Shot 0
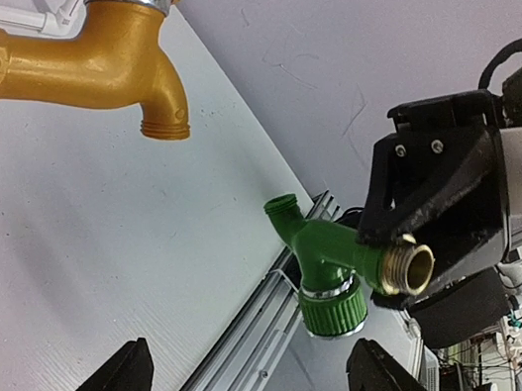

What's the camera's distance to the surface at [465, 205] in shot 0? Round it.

Approx. 15 cm.

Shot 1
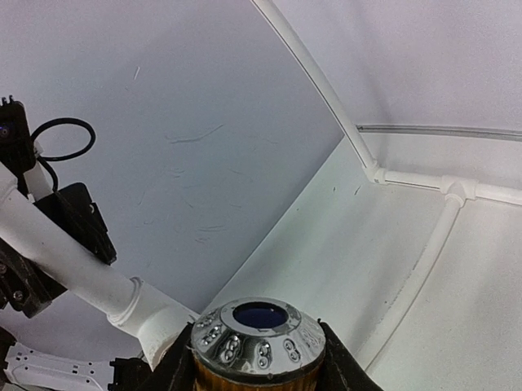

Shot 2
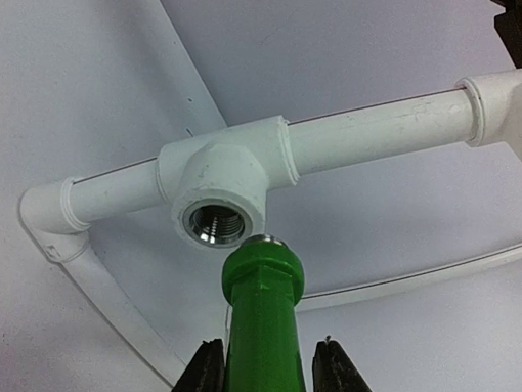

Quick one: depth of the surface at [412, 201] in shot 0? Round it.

Approx. 13 cm.

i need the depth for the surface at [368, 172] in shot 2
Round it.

Approx. 69 cm.

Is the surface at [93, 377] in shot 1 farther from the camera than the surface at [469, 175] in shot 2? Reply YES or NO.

NO.

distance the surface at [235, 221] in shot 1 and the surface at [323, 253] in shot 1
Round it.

Approx. 22 cm.

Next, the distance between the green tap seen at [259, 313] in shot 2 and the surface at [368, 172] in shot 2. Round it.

Approx. 64 cm.

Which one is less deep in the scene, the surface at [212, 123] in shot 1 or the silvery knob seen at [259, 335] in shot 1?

The silvery knob seen at [259, 335] in shot 1.

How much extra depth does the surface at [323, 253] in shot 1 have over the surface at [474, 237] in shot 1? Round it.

Approx. 19 cm.

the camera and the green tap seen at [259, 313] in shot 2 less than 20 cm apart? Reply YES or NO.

YES.

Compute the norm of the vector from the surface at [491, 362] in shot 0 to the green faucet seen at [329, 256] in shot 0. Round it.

Approx. 464 cm.

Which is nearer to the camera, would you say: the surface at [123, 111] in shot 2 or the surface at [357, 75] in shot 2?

The surface at [123, 111] in shot 2.

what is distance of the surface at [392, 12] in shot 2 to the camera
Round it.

Approx. 53 cm.

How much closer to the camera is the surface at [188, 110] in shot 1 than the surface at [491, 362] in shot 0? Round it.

263 cm.

